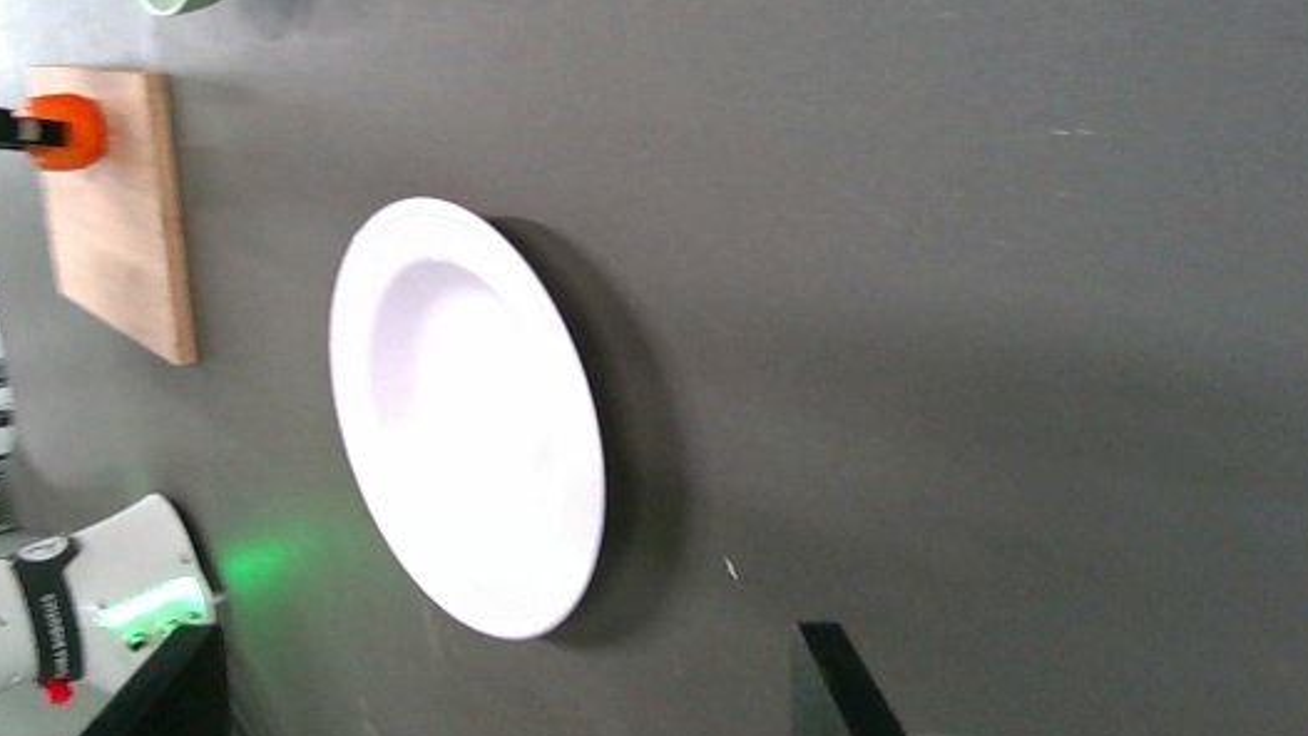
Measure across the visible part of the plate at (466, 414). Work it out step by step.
True size ≈ 21.5 cm
Opposite edges: (407, 199), (527, 636)
Size in the image = sqrt((527 - 407)^2 + (636 - 199)^2) = 453 px
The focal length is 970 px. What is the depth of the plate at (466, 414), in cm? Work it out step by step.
Distance = focal length * true size / size in the image = 970 * 21.5 / 453 = 46.0 cm
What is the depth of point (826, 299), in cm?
33.9
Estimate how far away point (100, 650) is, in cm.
84.5
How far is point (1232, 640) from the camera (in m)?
0.27
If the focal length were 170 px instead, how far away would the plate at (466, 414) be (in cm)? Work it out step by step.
Distance = focal length * true size / size in the image = 170 * 21.5 / 453 = 8.1 cm
